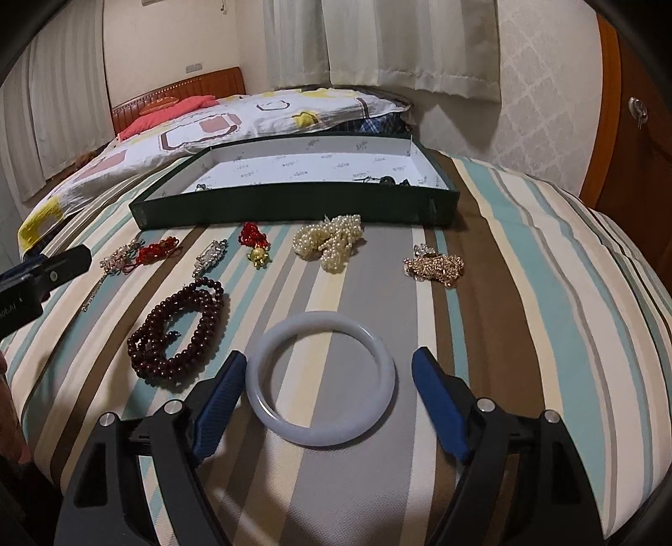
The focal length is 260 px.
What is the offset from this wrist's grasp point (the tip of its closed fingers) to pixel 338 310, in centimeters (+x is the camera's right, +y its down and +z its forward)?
(0.5, -2.4, 1.7)

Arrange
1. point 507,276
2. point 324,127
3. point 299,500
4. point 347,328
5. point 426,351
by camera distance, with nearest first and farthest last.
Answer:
point 299,500, point 426,351, point 347,328, point 507,276, point 324,127

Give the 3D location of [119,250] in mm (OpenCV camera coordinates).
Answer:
(-203, -36, 189)

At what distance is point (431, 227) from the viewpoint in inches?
7.97

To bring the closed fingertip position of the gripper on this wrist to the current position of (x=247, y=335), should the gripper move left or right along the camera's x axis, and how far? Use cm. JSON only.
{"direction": "left", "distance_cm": 4.6}

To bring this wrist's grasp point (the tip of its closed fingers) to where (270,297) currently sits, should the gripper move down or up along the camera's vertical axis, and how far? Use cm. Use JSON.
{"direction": "up", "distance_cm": 3.1}

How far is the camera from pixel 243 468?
0.086 m

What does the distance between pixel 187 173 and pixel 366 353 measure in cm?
35.0

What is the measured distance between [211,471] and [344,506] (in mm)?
58

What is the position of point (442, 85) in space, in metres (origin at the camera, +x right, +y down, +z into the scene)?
(0.386, -0.679, 0.595)

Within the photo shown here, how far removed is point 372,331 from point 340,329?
0.017m

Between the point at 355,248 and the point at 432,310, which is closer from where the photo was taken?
the point at 432,310

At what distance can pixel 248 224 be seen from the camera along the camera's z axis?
18.4 cm

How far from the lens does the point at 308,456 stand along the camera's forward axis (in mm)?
91

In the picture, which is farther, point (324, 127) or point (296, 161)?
point (324, 127)

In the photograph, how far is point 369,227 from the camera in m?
0.205

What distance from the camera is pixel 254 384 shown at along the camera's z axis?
0.109 m

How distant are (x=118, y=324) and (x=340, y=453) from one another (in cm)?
17.4

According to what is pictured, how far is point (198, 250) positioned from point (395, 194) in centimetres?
16.8

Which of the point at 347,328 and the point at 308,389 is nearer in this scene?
the point at 308,389

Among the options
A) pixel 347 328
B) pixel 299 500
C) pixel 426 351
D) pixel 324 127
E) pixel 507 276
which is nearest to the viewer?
pixel 299 500

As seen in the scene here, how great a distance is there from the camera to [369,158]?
33.2 centimetres

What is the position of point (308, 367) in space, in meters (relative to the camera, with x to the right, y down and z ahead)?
(-0.010, 0.039, 0.122)

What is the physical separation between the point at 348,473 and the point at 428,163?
0.989 ft

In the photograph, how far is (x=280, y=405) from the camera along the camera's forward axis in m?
0.108

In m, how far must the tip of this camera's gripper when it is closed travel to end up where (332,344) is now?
0.008

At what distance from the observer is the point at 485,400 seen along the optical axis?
0.071 meters
